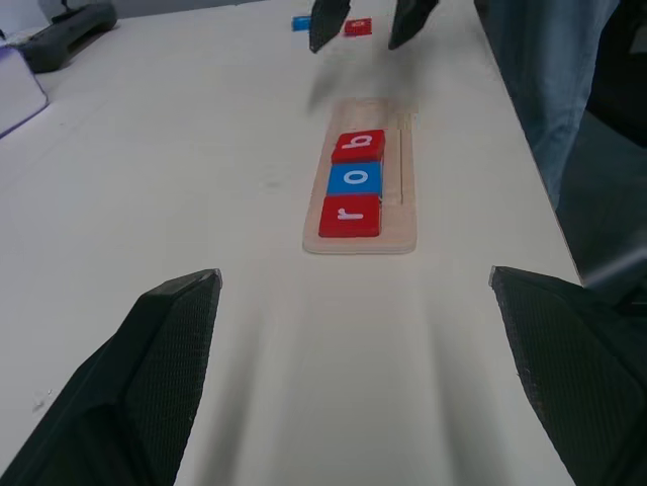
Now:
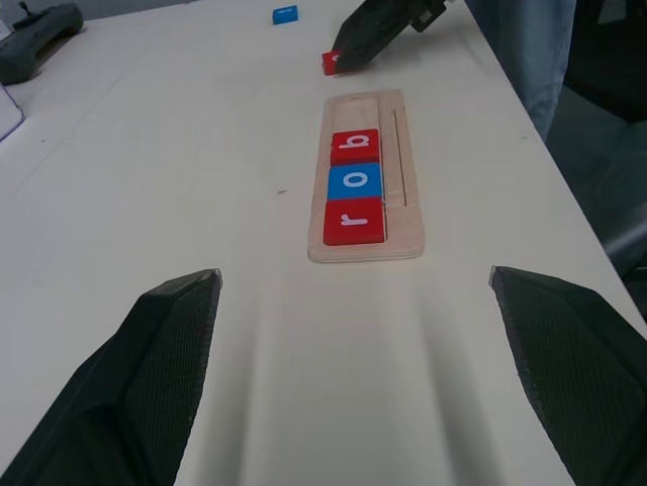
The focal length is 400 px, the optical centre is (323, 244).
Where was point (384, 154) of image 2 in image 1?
[386, 155]
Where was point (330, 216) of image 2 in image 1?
[327, 209]
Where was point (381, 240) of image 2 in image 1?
[375, 234]
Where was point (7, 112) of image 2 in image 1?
[33, 96]
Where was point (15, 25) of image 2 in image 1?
[54, 19]
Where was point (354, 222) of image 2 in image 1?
[350, 216]
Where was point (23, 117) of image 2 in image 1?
[47, 102]
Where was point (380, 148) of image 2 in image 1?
[382, 149]
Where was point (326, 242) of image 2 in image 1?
[321, 234]
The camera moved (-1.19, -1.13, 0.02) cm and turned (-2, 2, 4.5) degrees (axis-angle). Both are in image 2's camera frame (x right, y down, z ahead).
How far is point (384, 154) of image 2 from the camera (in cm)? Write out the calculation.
In image 1: (386, 155)
Lens distortion: small
Without the rotation = (386, 155) rotated by (2, -2, -4.5) degrees = (365, 137)
Shift in x = 365 − 384 = -19 px
Pixels from centre = 365 − 323 = 42 px
Depth = (focal length × move right − pixels from centre × move ahead) / shift = (400 × (-1.19) − 42 × 0.02) / (-19) = (-476 − 0.84) / (-19) = -476.84 / (-19) = 25.1 cm
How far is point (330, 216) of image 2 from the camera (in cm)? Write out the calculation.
In image 1: (327, 209)
Lens distortion: small
Without the rotation = (327, 209) rotated by (2, -2, -4.5) degrees = (310, 195)
Shift in y = 195 − 216 = -21 px
Pixels from centre = 195 − 244 = -49 px
Depth = (focal length × move down − pixels from centre × move ahead) / shift = (400 × (-1.13) − (-49) × 0.02) / (-21) = (-452 − (-0.98)) / (-21) = -451.02 / (-21) = 21.5 cm
